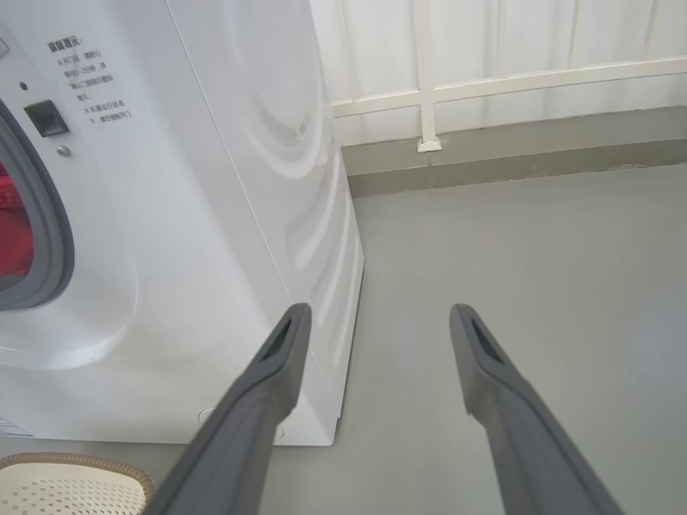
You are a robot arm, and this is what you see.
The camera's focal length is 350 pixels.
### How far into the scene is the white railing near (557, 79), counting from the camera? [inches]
About 34.2 in

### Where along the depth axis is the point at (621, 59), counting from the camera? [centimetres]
About 85.5 cm

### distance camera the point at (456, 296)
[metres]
About 0.655 m

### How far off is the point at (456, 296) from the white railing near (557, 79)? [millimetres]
About 677 mm

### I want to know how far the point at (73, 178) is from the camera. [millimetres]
About 268 mm

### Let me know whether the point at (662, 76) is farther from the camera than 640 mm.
Yep

